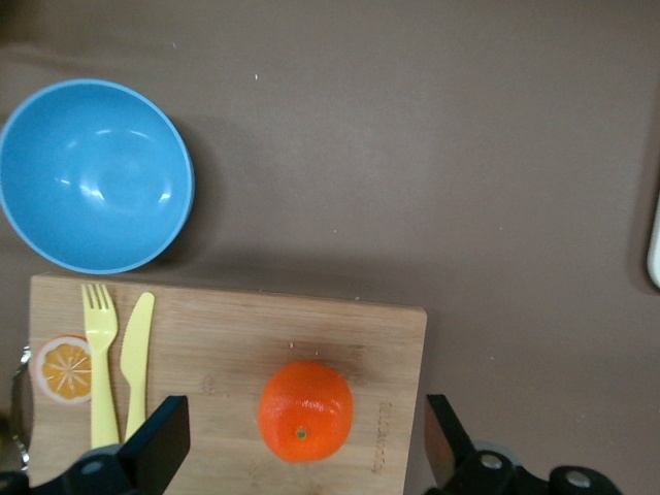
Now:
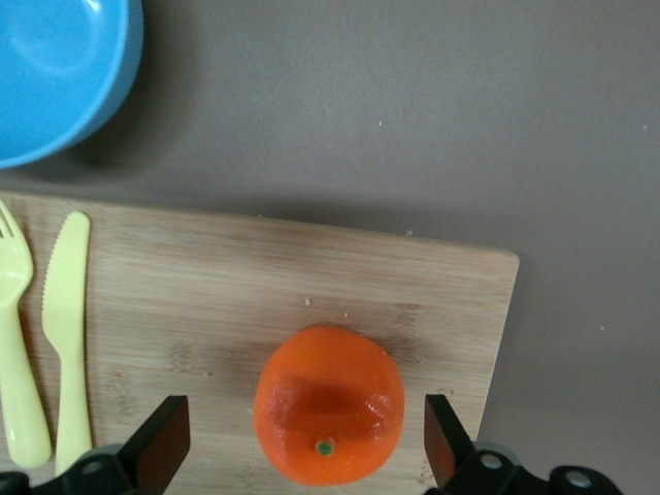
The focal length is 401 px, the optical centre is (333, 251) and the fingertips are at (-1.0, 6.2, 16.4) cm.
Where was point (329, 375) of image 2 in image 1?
[303, 390]
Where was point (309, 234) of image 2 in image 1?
[292, 302]
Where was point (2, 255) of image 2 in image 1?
[101, 320]
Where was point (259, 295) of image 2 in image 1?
[260, 342]
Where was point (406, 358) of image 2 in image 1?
[357, 381]
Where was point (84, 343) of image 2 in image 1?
[146, 377]
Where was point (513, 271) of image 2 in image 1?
[423, 322]
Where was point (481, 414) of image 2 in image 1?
[411, 420]
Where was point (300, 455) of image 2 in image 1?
[286, 438]
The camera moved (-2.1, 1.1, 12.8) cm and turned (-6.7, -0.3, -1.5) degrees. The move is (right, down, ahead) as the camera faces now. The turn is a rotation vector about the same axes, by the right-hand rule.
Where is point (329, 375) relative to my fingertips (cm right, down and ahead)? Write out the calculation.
In image 1: (303, 390)
Lens distortion: small
With the camera's turn undone = (303, 390) rotated by (6.7, 0.3, 1.5) degrees = (303, 338)
Shift in y = 338 - 375 = -37 px
Pixels from centre = 338 - 251 = 87 px
Depth = (focal length * move down - pixels from centre * move ahead) / shift = (401 * 1.1 - 87 * 12.8) / (-37) = (441.1 - 1113.6) / (-37) = -672.5 / (-37) = 18.2 cm
Right of the camera = (x - centre x) * depth / focal length = (329 - 333) * 18.2 / 401 = -0.2 cm
Down from the camera = (y - centre y) * depth / focal length = (375 - 251) * 18.2 / 401 = 5.6 cm
From the fingertips = (right, down, depth) - fingertips = (-0.2, 5.6, 18.2) - (-1.0, 6.2, 16.4) = (0.8, -0.6, 1.8) cm
Would the fingertips close on that exact spot? no
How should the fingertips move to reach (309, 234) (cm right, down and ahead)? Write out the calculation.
In image 1: (292, 302)
Lens distortion: small
With the camera's turn undone = (292, 302) rotated by (6.7, 0.3, 1.5) degrees = (294, 254)
Shift in y = 254 - 234 = 20 px
Pixels from centre = 254 - 251 = 3 px
Depth = (focal length * move down - pixels from centre * move ahead) / shift = (401 * 1.1 - 3 * 12.8) / 20 = (441.1 - 38.4) / 20 = 402.7 / 20 = 20.1 cm
Right of the camera = (x - centre x) * depth / focal length = (309 - 333) * 20.1 / 401 = -1.2 cm
Down from the camera = (y - centre y) * depth / focal length = (234 - 251) * 20.1 / 401 = -0.9 cm
From the fingertips = (right, down, depth) - fingertips = (-1.2, -0.9, 20.1) - (-1.0, 6.2, 16.4) = (-0.2, -7.1, 3.7) cm
Would the fingertips close on that exact spot? no
